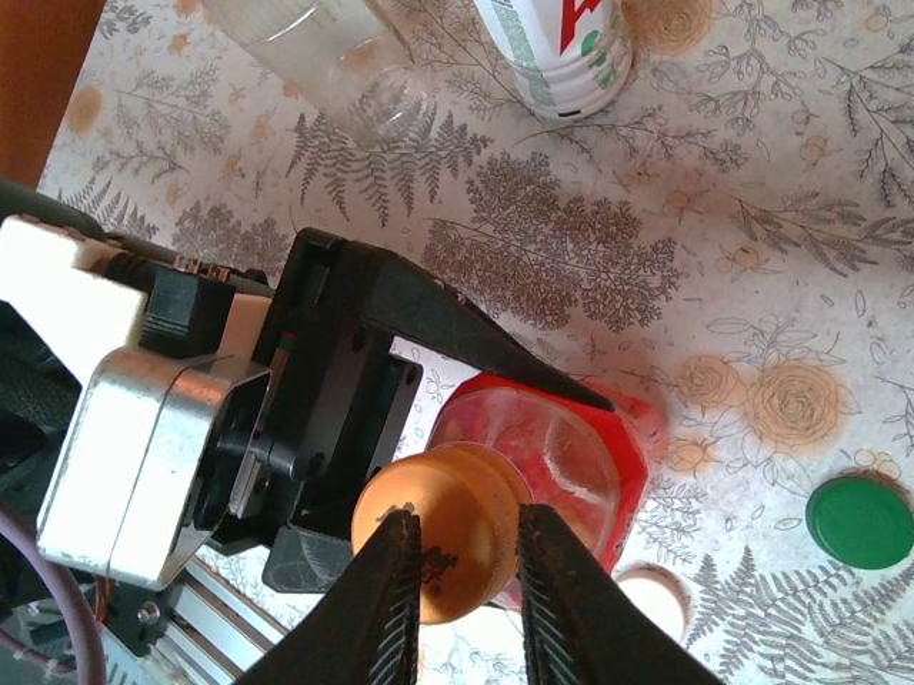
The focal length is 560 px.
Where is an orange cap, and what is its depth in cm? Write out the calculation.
Location: (464, 493)
Edge pixels: (391, 465), (505, 583)
Span in the image = √((505 - 391)² + (583 - 465)²) = 164 px
Physical span ≈ 2.8 cm
Depth = focal length · physical span / span in the image = 560 · 2.8 / 164 = 9.6 cm
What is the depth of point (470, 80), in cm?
35.7
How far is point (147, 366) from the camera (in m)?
0.10
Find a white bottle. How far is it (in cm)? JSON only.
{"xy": [566, 49], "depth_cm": 26.2}
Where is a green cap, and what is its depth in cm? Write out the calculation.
Location: (859, 520)
Edge pixels: (859, 477), (859, 567)
Span in the image = 567 - 477 = 90 px
Physical span ≈ 4.0 cm
Depth = focal length · physical span / span in the image = 560 · 4.0 / 90 = 24.9 cm
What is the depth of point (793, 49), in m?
0.29
